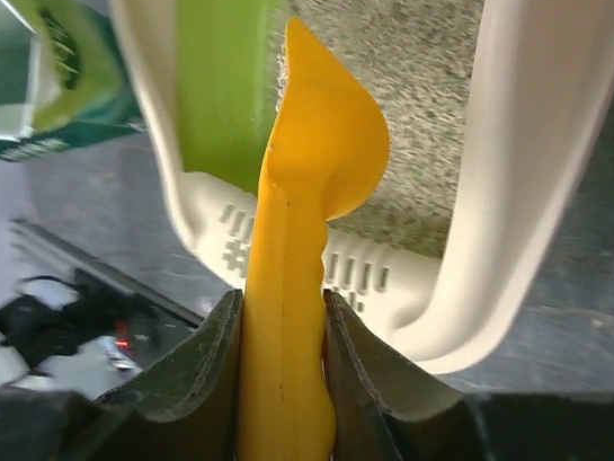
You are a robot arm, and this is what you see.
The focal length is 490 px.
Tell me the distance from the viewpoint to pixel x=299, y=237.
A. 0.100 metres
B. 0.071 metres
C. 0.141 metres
C

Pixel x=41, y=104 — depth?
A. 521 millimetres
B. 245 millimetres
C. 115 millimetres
B

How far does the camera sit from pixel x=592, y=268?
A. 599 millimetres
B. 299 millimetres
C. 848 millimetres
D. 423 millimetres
B

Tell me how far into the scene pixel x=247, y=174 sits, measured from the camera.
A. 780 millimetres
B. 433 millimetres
B

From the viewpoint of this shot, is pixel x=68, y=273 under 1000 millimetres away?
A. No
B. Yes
B

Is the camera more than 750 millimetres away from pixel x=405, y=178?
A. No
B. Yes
A

